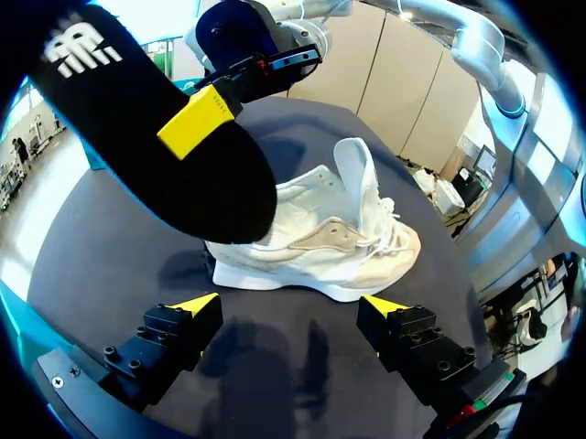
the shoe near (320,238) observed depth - 176 mm
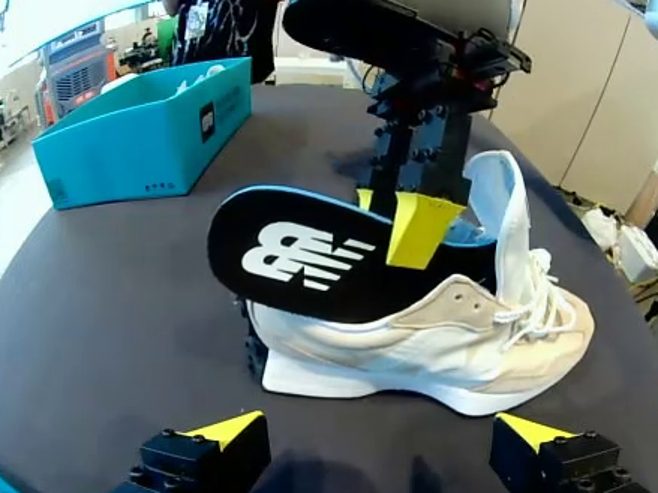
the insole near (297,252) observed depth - 151 mm
